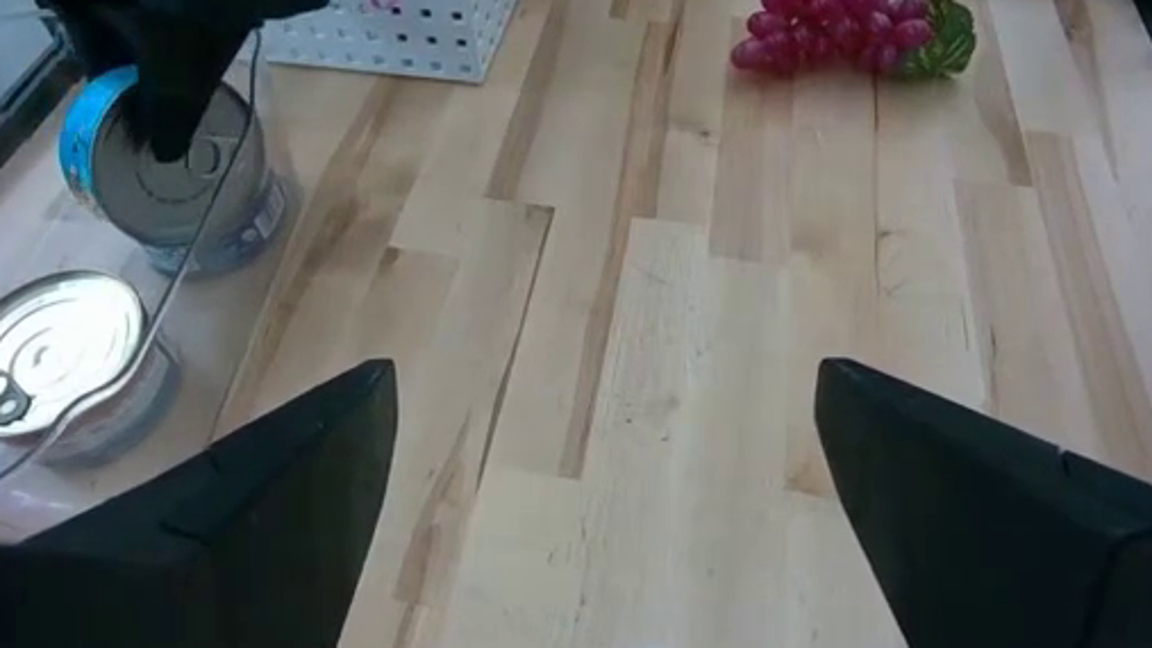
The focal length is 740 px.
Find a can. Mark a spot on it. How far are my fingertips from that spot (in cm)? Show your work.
Where the fingertips would meet: pixel (613, 385), depth ≈ 11.0 cm
Can: pixel (51, 353), depth ≈ 32.9 cm
Ahead = object depth - fingertip depth = 32.9 - 11.0 = 21.9 cm
Right of the fingertips ≈ -23.3 cm
Down from the fingertips ≈ 2.5 cm
Distance = sqrt(ahead^2 + right^2 + down^2) = sqrt(21.9^2 + (-23.3)^2 + 2.5^2) = 32.1 cm
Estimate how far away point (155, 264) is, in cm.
40.0
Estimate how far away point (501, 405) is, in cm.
35.0
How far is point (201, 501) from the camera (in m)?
0.063
